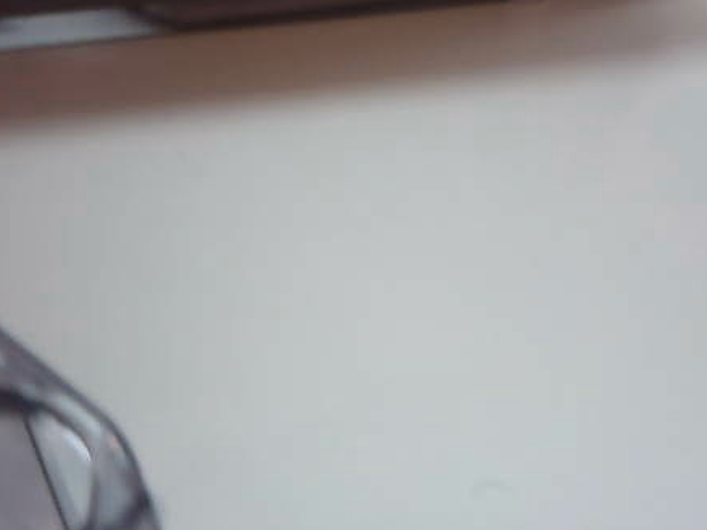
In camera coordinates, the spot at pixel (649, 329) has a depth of 22 cm.
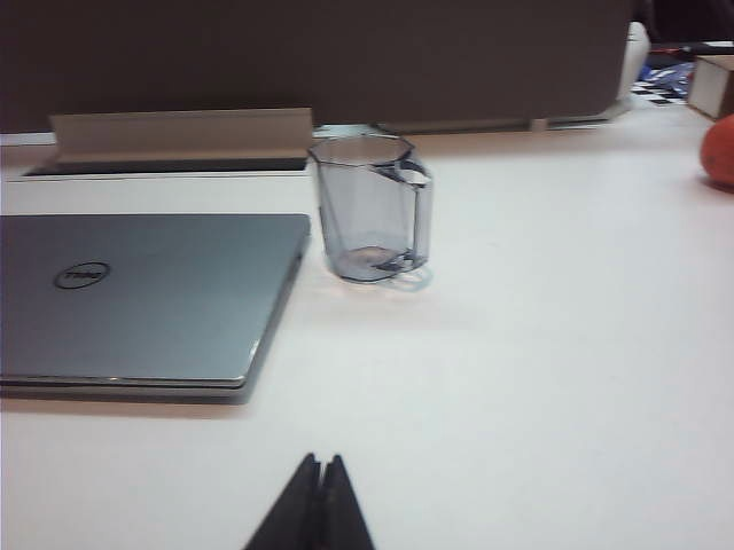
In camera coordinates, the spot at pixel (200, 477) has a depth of 27 cm.
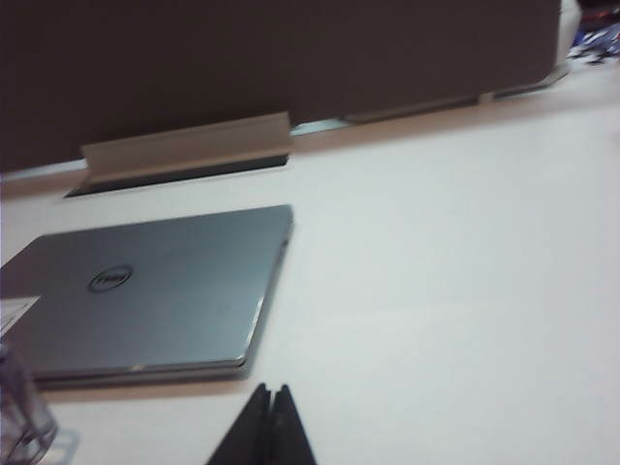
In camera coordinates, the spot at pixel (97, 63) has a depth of 72 cm.
